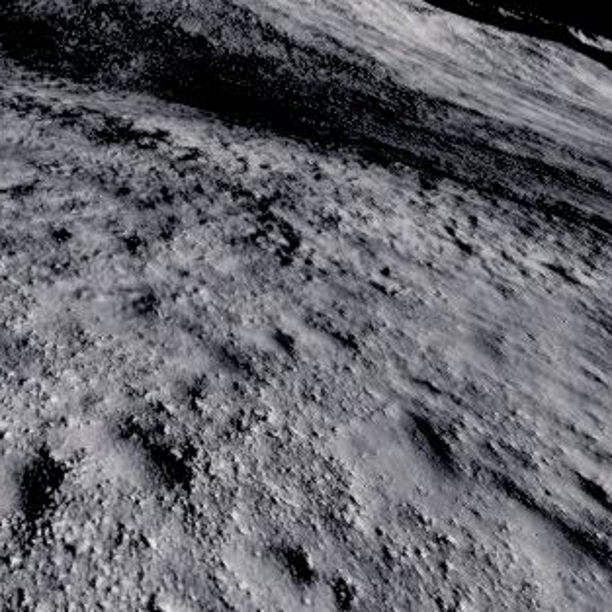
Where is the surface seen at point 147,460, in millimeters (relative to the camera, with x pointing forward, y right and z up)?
(5502, -1330, -1268)

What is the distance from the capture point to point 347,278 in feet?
39.9

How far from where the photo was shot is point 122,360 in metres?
6.89

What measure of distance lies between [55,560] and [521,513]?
171 inches

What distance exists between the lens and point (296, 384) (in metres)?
7.55

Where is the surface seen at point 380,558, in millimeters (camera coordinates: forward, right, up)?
(5243, 601, -1974)

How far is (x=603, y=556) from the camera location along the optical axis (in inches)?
244

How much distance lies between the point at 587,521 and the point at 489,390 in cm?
262

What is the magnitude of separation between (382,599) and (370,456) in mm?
1828

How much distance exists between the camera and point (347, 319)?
10059mm

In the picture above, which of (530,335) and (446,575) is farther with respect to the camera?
(530,335)

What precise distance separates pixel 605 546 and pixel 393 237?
37.4 feet

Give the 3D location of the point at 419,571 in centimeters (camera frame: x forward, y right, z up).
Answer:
(524, 91, -208)

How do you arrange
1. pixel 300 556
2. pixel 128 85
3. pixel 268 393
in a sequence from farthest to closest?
1. pixel 128 85
2. pixel 268 393
3. pixel 300 556

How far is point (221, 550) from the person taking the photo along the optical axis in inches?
190

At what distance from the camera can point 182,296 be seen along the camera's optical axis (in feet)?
29.6

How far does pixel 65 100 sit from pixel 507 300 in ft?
87.1

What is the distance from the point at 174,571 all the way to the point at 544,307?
11876 millimetres

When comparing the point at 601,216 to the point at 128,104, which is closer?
the point at 601,216

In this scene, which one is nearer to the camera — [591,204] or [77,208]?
[77,208]

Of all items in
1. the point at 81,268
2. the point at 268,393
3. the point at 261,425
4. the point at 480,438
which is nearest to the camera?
the point at 261,425

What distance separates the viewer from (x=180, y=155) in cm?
2078

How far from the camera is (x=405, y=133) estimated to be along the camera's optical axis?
4756 centimetres
